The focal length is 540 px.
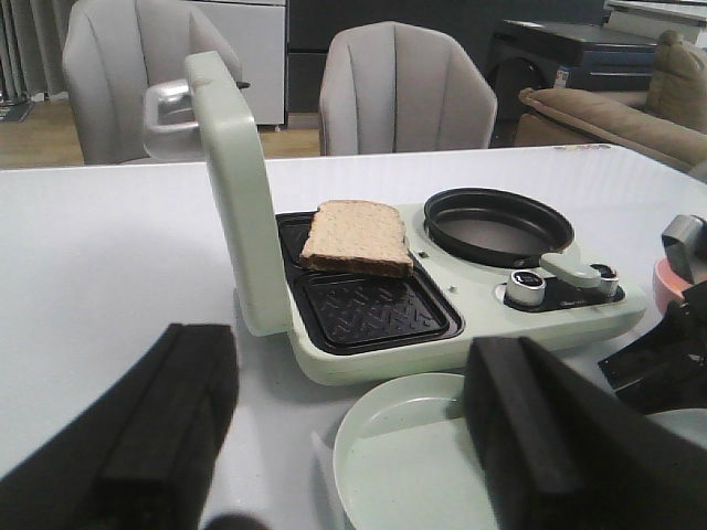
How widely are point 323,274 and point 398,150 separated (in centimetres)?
103.9

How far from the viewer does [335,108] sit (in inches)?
52.51

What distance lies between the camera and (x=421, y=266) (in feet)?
1.765

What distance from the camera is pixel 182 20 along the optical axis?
1.605m

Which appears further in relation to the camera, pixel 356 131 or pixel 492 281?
pixel 356 131

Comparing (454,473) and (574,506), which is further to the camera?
(454,473)

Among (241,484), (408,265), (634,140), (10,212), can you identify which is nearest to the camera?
(241,484)

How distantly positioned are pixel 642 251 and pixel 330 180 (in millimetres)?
461

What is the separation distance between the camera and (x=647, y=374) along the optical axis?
0.416 meters

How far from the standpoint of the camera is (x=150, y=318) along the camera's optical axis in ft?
1.750

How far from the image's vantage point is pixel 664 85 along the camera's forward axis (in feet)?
6.159

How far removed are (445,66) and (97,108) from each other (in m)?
0.951

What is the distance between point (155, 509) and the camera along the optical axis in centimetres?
7.3

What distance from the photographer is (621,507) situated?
7.1cm

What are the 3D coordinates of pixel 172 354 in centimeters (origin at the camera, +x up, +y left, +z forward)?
(-2.0, 3.2, 9.7)

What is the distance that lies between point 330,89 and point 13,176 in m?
0.744

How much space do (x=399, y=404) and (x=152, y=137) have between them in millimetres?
276

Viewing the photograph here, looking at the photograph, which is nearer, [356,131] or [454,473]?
[454,473]

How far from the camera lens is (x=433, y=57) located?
4.724 feet

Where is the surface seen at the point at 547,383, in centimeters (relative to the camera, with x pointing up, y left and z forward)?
(-2.4, -3.2, 9.2)

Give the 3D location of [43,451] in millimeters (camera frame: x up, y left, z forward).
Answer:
(-28, 42, 73)

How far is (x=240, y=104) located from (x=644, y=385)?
0.361 m

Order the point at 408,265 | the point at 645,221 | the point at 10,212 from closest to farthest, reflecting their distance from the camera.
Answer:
the point at 408,265 < the point at 10,212 < the point at 645,221
